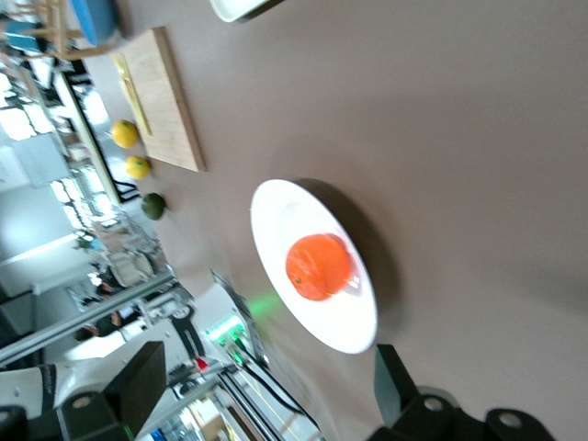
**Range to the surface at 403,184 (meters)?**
0.290 m.

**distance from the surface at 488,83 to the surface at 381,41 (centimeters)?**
8.3 cm.

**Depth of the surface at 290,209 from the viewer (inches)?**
16.9 in.

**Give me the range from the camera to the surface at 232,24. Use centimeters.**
39.2 cm.

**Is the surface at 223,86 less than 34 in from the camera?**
Yes.

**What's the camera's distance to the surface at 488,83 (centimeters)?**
20.7 cm.

